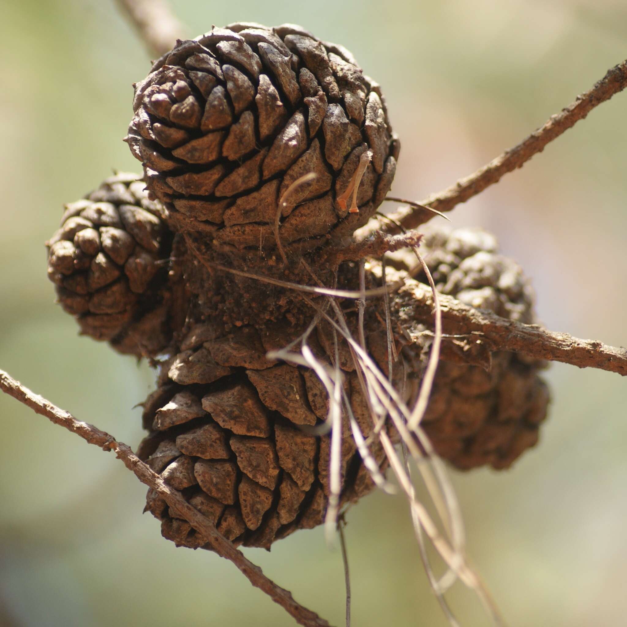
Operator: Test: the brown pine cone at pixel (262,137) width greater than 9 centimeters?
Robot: no
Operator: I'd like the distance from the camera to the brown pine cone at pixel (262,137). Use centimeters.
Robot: approximately 14.6 centimeters
